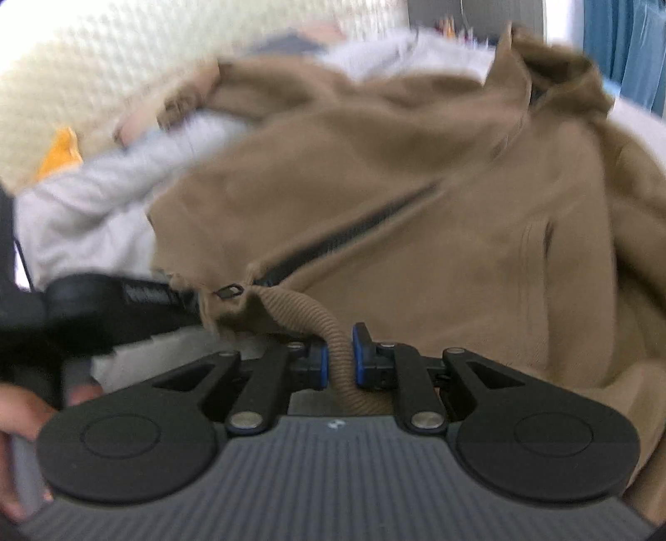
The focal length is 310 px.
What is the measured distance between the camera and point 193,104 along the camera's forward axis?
1.332ft

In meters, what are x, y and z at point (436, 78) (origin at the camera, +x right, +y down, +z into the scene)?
(0.155, -0.294, 0.418)

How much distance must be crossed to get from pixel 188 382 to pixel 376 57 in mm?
710

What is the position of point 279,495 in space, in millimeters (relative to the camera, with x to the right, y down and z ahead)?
(-10, 37, 39)

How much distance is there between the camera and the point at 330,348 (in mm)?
107

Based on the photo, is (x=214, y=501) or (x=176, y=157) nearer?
(x=214, y=501)

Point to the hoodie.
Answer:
[416,200]

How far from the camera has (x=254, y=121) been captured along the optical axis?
1.440ft

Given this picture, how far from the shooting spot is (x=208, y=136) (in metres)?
0.42

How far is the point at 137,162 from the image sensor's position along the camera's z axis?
370 mm

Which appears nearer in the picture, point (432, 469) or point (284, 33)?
point (432, 469)

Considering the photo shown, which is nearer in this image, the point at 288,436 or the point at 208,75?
the point at 288,436

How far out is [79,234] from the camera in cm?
35.7

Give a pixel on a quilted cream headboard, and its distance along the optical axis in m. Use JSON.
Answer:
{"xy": [125, 63], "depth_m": 0.538}

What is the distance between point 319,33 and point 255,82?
19.10 inches

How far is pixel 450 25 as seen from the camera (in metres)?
1.06

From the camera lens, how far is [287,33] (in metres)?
0.69

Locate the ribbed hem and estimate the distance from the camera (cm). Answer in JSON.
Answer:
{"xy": [329, 329], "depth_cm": 11.1}

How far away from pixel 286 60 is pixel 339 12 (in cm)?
63.5

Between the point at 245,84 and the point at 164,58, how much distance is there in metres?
0.43
